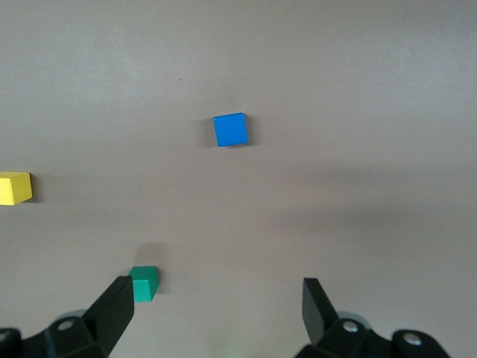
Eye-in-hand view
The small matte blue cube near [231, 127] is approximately 50 mm in width.
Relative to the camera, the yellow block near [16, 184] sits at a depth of 510 mm.
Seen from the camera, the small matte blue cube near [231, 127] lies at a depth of 472 mm.
